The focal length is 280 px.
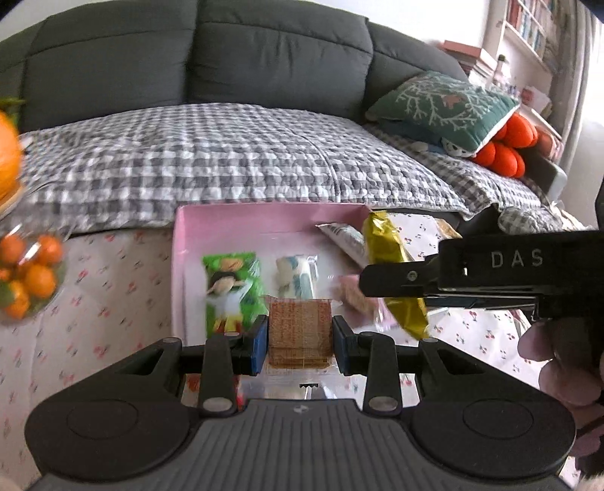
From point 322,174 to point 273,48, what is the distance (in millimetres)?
551

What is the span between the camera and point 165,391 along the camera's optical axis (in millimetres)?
61

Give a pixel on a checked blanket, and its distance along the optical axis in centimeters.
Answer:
[227,159], 36.9 centimeters

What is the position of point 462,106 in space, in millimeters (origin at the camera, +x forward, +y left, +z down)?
(592, -445, -410)

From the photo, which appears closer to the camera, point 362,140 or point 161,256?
point 161,256

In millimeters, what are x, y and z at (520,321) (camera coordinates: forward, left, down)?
(309, -323, 94)

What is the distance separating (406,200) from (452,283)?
0.399 m

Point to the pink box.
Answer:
(181, 242)

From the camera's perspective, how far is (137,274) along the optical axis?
271mm

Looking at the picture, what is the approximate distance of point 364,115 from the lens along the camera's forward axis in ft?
2.779

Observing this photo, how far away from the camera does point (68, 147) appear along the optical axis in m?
0.401

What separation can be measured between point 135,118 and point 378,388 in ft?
2.372

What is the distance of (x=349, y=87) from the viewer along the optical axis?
0.779m

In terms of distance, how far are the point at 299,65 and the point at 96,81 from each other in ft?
1.957

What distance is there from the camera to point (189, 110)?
0.598m

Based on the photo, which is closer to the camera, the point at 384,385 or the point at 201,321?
the point at 384,385

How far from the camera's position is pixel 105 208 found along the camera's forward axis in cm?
28.6

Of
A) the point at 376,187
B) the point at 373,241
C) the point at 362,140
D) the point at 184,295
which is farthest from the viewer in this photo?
the point at 362,140

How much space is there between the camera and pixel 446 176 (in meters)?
0.604
